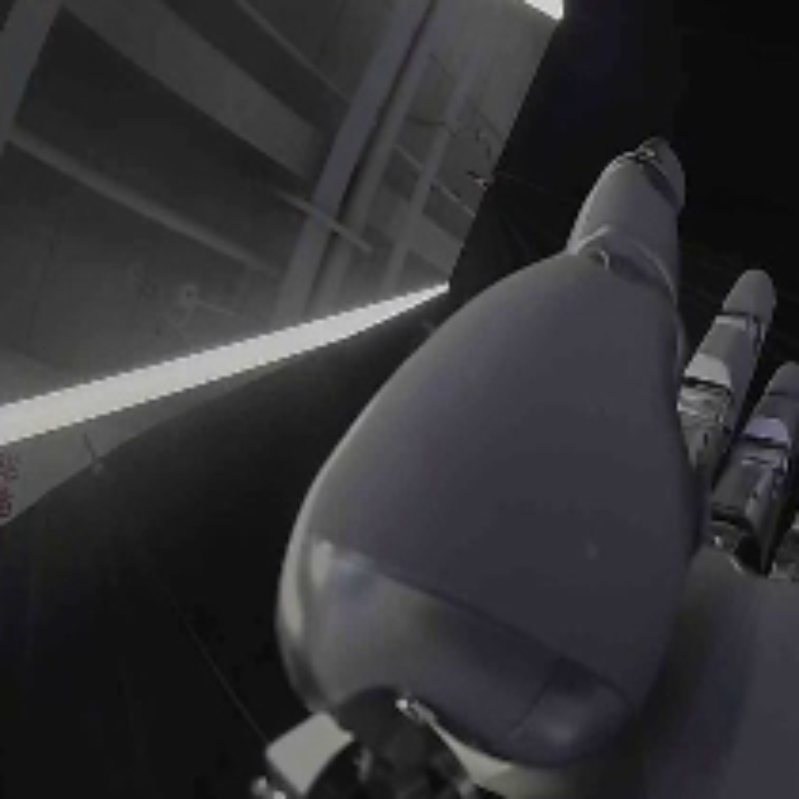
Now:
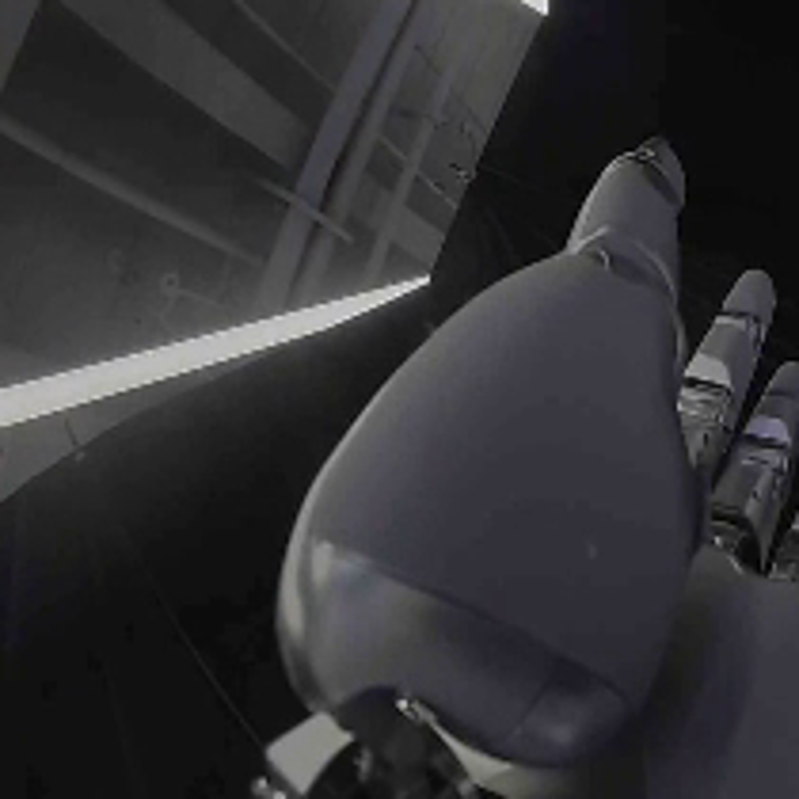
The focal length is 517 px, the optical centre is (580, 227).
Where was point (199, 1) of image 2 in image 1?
[214, 14]
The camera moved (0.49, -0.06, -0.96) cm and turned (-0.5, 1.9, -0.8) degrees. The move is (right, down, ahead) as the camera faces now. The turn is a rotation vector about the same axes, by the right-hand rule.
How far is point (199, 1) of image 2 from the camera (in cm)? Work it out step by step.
In image 1: (214, 14)
Lens distortion: too large to triangulate
Depth: about 177.2 cm
